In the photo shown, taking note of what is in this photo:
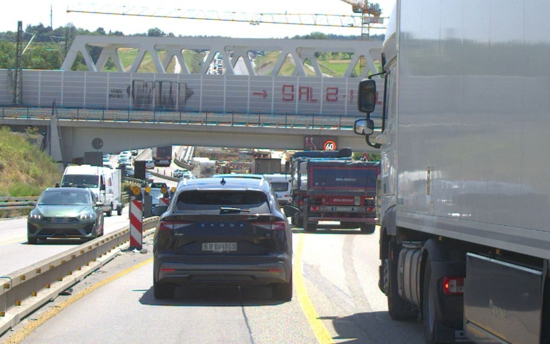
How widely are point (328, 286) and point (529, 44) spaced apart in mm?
14400

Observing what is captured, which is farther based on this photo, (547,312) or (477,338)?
(477,338)

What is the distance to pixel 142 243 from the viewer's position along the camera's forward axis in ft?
113

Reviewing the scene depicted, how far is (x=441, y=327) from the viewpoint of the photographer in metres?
13.9

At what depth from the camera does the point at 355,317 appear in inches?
717

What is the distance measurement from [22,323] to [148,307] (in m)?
3.68

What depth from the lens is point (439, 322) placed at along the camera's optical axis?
549 inches

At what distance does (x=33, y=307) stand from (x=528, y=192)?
8.28m

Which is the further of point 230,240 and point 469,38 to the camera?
point 230,240

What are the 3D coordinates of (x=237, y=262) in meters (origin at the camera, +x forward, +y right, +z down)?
(19.04, -0.46, 1.11)

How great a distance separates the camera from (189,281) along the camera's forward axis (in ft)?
62.4

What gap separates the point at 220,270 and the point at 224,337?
3535 mm

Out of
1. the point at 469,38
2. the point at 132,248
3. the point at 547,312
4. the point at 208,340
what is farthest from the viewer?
the point at 132,248

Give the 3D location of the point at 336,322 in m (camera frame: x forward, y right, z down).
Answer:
(17.48, 0.69, 1.68)

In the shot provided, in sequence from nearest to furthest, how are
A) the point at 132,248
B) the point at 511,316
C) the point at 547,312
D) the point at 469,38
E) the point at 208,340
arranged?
the point at 547,312 → the point at 511,316 → the point at 469,38 → the point at 208,340 → the point at 132,248

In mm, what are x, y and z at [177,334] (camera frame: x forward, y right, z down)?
(15692, -987, 1636)

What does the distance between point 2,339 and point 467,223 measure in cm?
467

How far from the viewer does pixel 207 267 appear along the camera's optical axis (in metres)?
19.1

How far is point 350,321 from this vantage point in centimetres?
1766

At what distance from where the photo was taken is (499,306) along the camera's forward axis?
35.7ft

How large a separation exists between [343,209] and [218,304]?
3331cm

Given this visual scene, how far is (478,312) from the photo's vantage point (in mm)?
12826

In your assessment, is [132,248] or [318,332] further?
[132,248]
